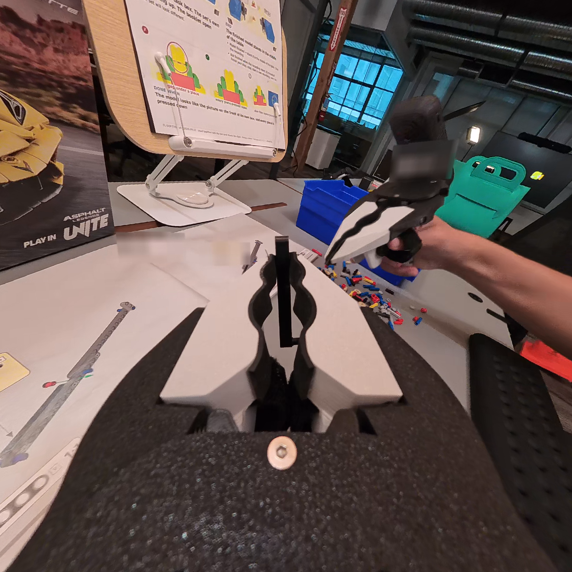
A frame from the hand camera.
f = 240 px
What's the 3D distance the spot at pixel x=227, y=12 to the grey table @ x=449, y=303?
0.623 meters
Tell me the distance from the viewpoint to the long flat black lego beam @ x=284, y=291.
0.144 meters
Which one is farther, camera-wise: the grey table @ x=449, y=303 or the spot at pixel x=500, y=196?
The spot at pixel x=500, y=196
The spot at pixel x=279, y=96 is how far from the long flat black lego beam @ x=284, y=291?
0.491 meters
